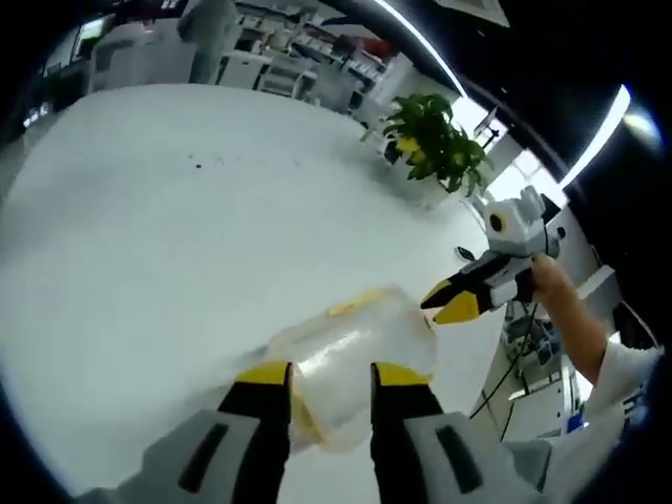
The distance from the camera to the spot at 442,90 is 402 cm.
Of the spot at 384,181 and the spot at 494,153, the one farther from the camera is the spot at 494,153.
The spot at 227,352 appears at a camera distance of 18 cm.
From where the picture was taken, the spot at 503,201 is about 19 cm away.
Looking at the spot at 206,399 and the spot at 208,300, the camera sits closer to the spot at 206,399.
